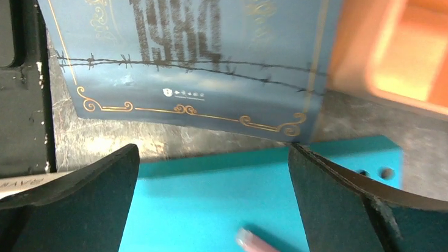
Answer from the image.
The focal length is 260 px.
Q1. Please say distance from gripper finger tip until the fanned book at (195, 49). [millimetres] Tell me briefly.
A1. About 55 millimetres.

